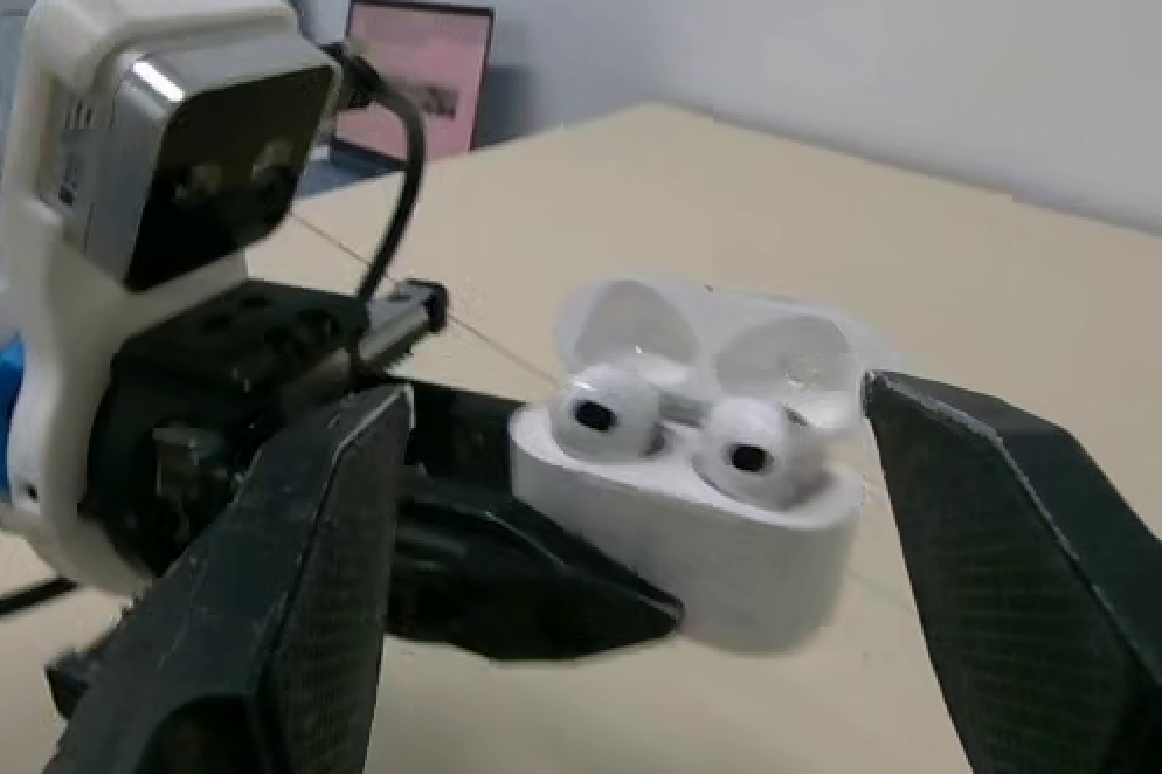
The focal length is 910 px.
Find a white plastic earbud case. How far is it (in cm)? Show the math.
Location: (754, 571)
Edges: (661, 588), (721, 290)
Apparent span = √((721 - 661)² + (588 - 290)²) = 304 px
True span ≈ 4.7 cm
Depth = focal length × true span / apparent span = 910 × 4.7 / 304 = 14.1 cm
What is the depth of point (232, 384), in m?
0.148
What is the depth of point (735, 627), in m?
0.135
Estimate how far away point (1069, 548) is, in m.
0.065
